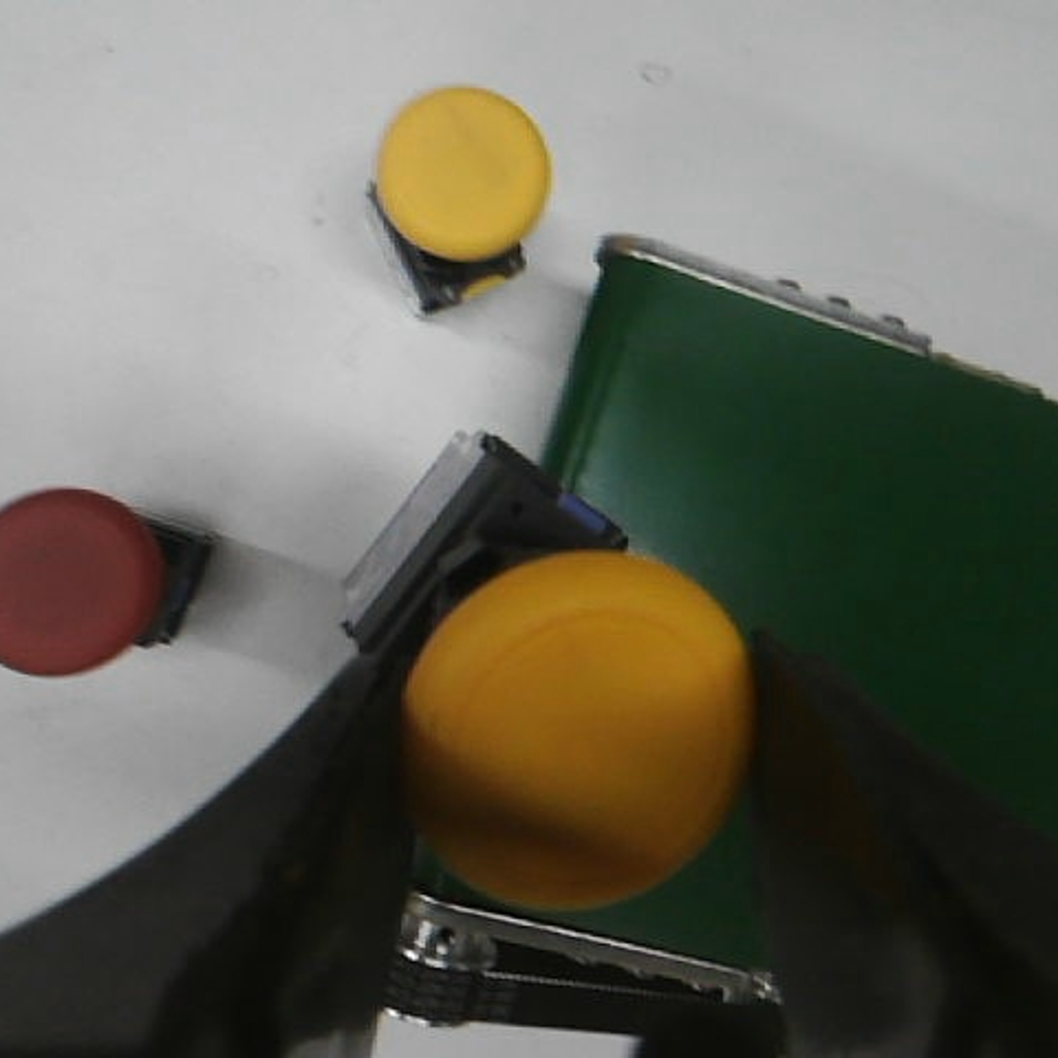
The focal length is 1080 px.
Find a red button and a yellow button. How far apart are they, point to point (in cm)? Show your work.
Red button: at (62, 567), depth ≈ 21.7 cm
Yellow button: at (466, 164), depth ≈ 23.7 cm
Gap across the image ≈ 11.7 cm
Depth gap = 23.7 − 21.7 = 2.0 cm
Distance = √(gap across the image² + depth gap²) = √(11.7² + 2.0²) = 11.9 cm
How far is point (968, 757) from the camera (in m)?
0.26
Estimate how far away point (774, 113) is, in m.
0.33
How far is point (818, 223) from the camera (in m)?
0.33
